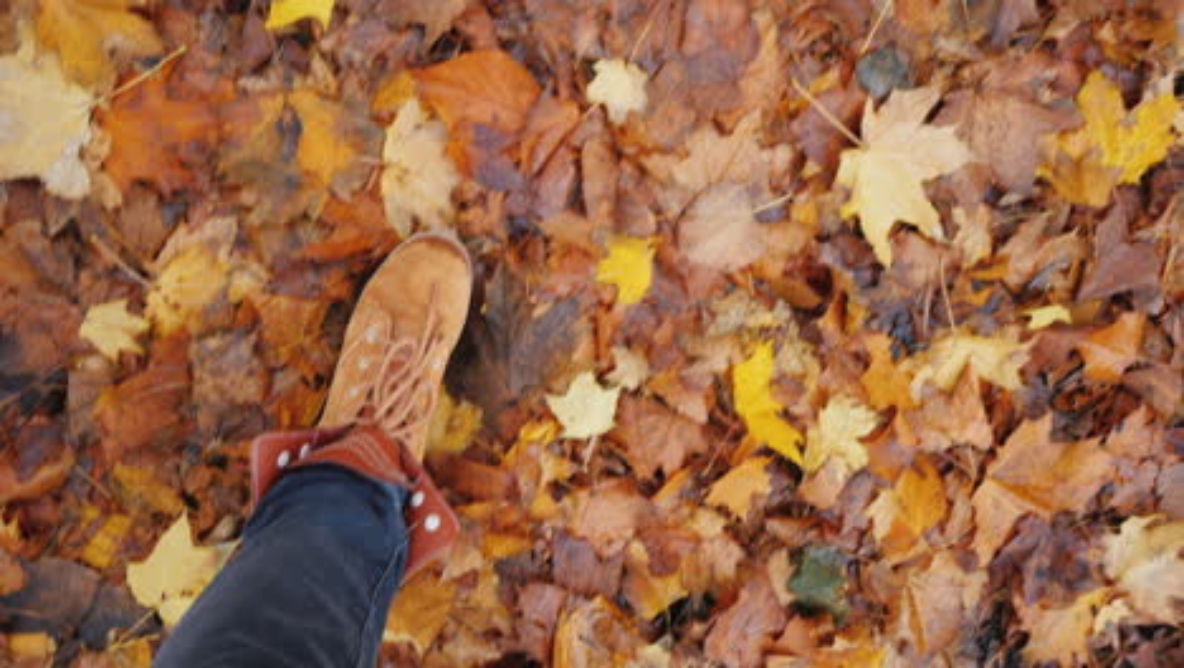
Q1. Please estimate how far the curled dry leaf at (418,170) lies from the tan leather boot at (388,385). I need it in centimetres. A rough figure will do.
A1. approximately 19 centimetres

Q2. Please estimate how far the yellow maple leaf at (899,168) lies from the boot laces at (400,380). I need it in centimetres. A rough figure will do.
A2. approximately 47 centimetres

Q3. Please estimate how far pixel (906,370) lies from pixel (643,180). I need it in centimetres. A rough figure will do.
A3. approximately 29 centimetres

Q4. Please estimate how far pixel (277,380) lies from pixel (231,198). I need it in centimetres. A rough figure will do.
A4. approximately 16 centimetres

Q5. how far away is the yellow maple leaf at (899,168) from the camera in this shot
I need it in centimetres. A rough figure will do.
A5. approximately 81 centimetres

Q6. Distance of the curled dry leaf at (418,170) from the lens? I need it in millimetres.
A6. approximately 807 millimetres

